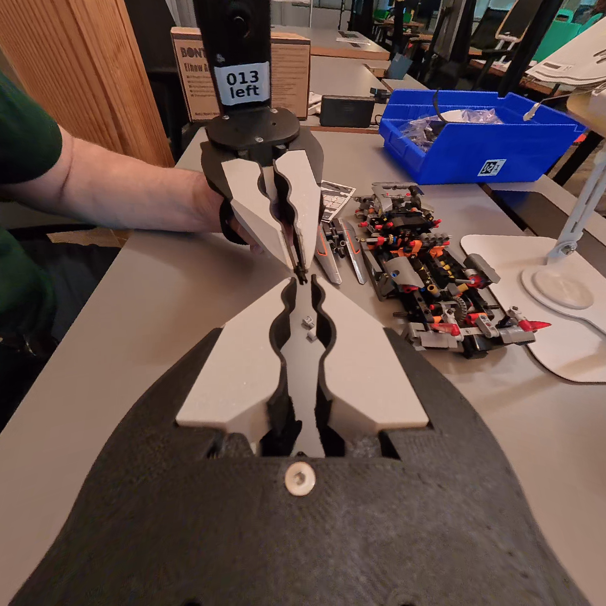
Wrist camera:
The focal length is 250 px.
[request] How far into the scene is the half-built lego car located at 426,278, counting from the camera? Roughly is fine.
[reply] 11 in
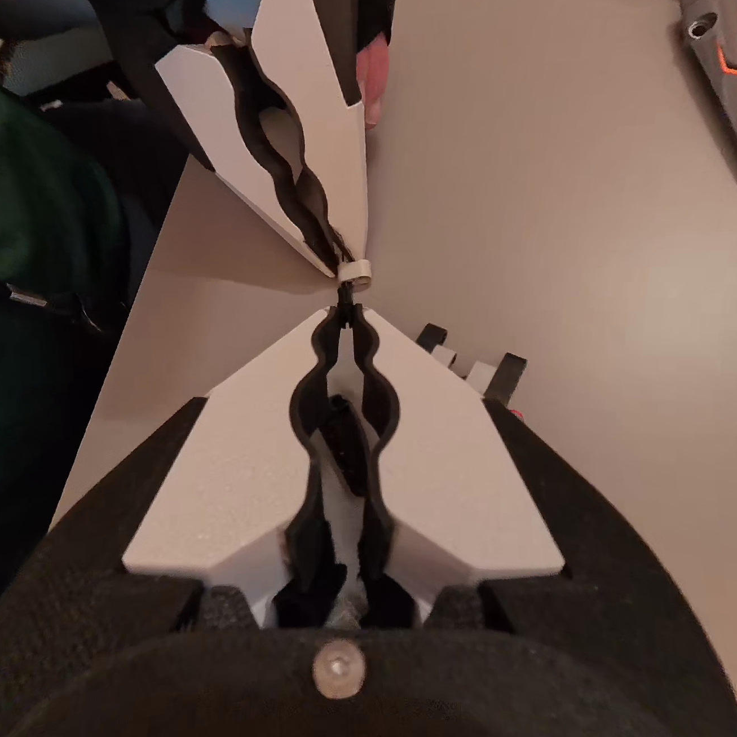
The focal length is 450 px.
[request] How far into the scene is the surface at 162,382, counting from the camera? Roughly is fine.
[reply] 8 in
